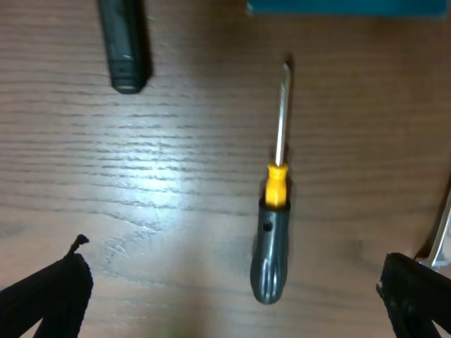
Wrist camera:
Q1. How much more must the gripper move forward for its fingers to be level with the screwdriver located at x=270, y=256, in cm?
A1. That'd be 6.8 centimetres.

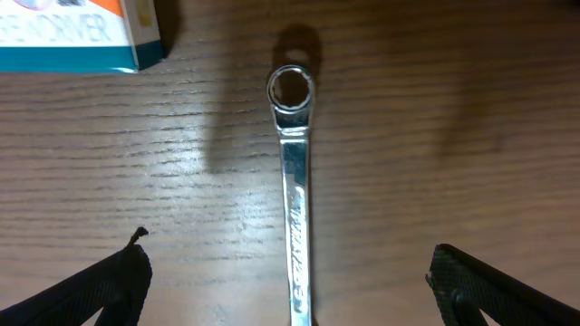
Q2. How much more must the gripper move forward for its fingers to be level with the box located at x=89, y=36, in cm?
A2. That'd be 1.3 centimetres.

